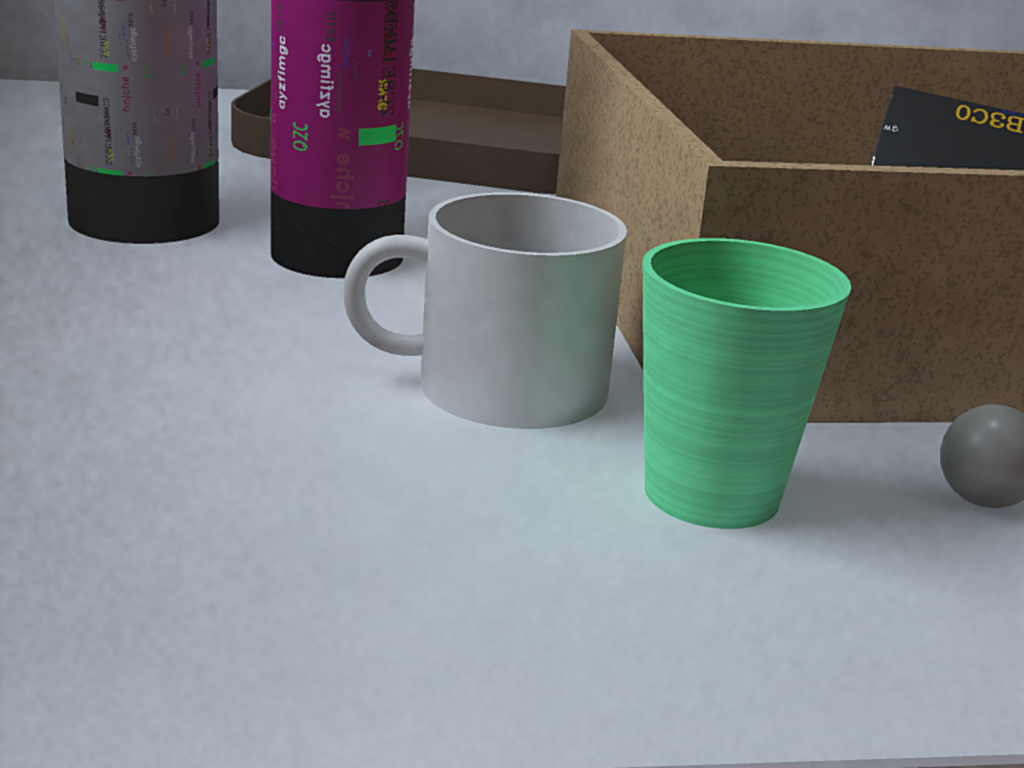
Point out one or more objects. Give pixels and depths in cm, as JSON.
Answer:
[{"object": "mug", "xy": [507, 307], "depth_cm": 58.5}, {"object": "cup", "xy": [731, 373], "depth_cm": 50.5}]

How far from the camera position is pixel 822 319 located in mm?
502

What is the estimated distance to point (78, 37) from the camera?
29.34 inches

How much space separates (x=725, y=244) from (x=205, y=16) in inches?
14.13

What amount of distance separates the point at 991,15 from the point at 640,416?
799 millimetres

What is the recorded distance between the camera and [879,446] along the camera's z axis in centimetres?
61.9

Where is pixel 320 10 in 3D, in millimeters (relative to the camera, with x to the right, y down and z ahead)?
(-97, -190, 702)

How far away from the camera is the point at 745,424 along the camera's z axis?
0.52 metres

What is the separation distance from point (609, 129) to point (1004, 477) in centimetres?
30.0

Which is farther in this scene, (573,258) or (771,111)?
(771,111)

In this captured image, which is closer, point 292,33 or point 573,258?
point 573,258

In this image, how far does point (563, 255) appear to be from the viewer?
577 mm

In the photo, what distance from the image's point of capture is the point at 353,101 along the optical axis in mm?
722

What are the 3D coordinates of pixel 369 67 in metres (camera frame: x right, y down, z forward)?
(-0.074, -0.165, 0.718)

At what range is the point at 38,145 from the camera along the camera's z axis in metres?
0.95

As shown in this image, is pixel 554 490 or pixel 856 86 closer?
pixel 554 490

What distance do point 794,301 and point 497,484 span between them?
5.54 inches

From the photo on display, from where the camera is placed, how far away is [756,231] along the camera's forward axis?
23.30 inches
